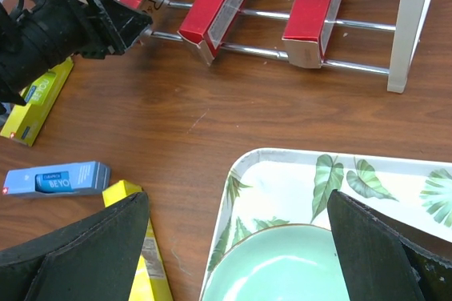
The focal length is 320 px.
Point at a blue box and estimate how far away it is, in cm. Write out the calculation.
Pixel: (83, 178)
Opposite edges: (55, 165), (57, 196)
Span in pixels = sqrt((57 - 55)^2 + (196 - 165)^2) = 31 px
Actual span: about 4.4 cm
Depth = focal length * actual span / span in pixels = 320 * 4.4 / 31 = 45.4 cm
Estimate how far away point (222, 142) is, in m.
0.408
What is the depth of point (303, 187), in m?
0.352
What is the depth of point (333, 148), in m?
0.361
